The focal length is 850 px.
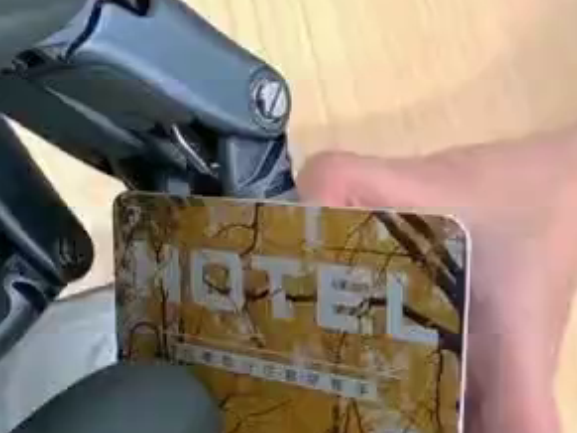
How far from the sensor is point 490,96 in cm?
33.9

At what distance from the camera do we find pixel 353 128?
284mm

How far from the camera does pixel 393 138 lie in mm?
296

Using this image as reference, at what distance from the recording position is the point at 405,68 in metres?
0.310

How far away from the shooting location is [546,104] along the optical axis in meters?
0.361

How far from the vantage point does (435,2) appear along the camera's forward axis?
32.9 centimetres

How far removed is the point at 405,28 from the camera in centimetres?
31.5

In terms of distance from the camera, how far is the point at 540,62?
0.366 metres
